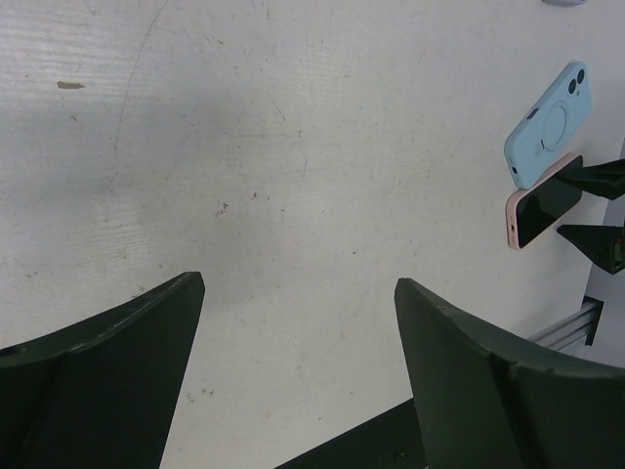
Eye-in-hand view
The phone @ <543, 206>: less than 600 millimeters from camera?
yes
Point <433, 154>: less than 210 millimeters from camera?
no
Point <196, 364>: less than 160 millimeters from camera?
no
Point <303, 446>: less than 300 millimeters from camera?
no
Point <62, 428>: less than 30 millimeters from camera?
no
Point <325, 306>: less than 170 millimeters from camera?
no
